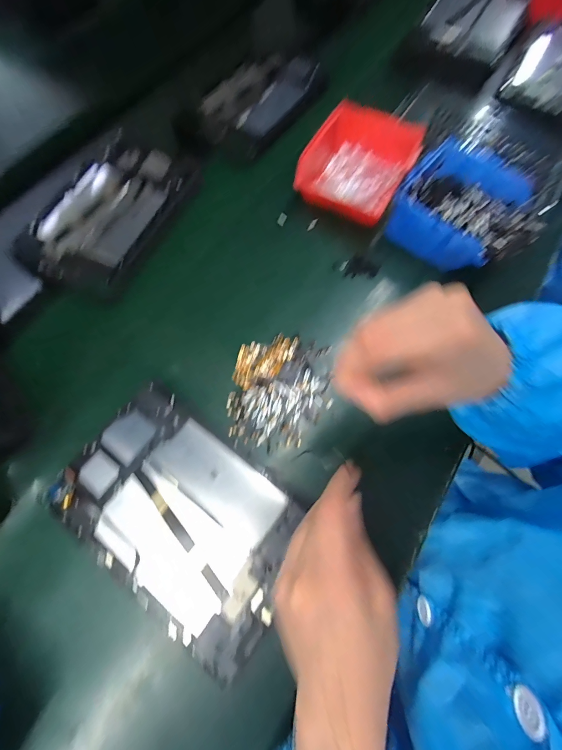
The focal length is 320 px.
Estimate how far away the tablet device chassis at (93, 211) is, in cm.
42.3
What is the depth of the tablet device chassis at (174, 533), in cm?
30.1
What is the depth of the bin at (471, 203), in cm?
39.9
